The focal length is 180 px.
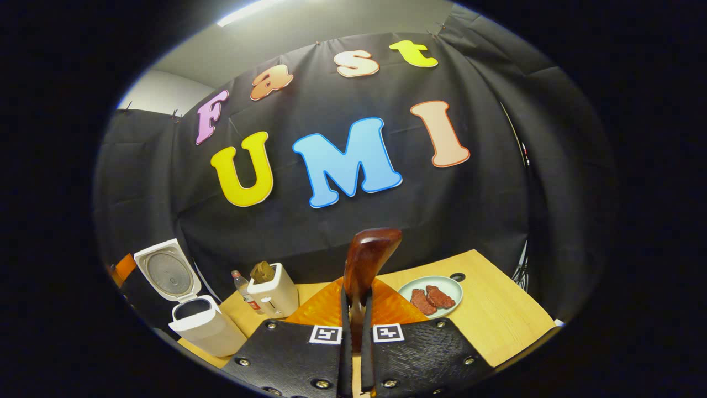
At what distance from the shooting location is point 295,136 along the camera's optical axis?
64.8 cm

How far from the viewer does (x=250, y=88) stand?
622 millimetres

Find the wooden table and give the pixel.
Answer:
[502,325]

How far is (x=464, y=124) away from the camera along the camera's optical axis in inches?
22.19

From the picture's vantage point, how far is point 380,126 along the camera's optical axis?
61.9 cm

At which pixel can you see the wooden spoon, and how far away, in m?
[368, 257], 0.088 m

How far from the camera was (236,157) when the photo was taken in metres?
0.656

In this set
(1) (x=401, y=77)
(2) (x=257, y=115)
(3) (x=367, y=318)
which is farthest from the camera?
(2) (x=257, y=115)

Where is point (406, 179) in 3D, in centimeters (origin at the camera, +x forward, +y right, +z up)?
(63.4, 19.3, 9.7)

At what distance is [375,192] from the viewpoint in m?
0.653

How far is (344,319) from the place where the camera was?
7.4cm

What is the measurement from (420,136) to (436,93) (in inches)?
10.59

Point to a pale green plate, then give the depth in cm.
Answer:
[455, 287], 40.7 cm

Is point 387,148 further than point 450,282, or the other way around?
point 387,148

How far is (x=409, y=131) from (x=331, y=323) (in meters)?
0.694

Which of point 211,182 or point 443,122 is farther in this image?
point 211,182

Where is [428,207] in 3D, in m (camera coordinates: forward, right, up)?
(0.635, 0.282, -0.022)

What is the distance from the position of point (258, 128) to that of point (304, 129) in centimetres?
22.4

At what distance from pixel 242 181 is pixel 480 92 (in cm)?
116.7

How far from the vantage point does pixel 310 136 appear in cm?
64.4
